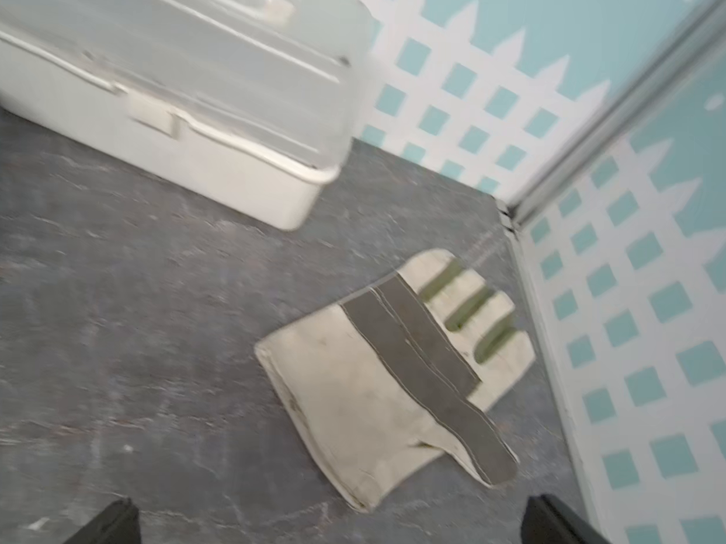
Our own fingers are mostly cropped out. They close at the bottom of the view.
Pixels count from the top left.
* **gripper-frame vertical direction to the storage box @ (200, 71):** up
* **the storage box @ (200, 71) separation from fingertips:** 266 mm
